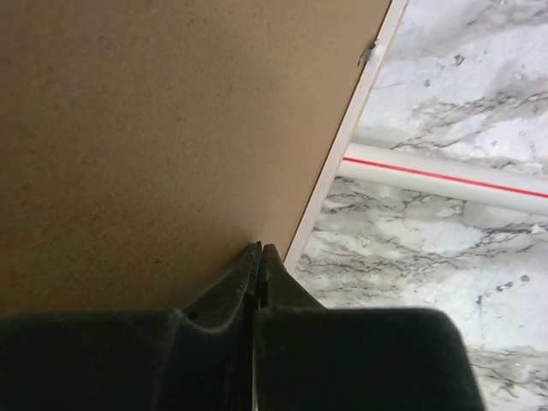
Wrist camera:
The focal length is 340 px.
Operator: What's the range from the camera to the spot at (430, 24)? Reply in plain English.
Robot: 0.232 metres, roughly.
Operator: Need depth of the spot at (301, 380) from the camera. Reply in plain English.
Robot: 0.030 metres or so.
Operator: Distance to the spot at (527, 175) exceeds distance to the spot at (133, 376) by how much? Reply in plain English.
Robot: Approximately 0.199 metres.
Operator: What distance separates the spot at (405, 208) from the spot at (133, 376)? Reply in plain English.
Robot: The distance is about 0.249 metres.
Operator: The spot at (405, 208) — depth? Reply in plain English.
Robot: The camera is 0.253 metres from the spot at (405, 208).
